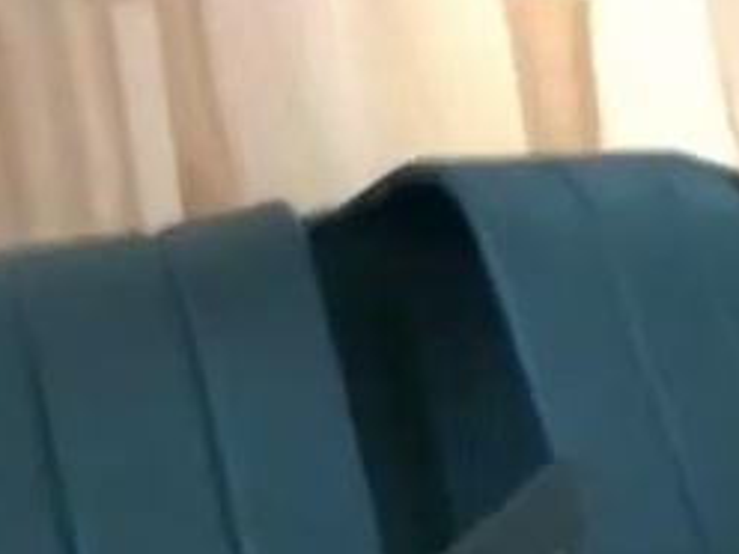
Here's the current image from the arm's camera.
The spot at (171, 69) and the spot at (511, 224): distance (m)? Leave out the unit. 0.109
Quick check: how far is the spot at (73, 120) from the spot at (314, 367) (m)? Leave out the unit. 0.088
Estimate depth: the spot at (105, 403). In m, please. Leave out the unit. 0.172
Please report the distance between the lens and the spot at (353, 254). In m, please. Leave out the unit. 0.178
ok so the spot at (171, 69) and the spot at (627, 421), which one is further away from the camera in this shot spot at (171, 69)
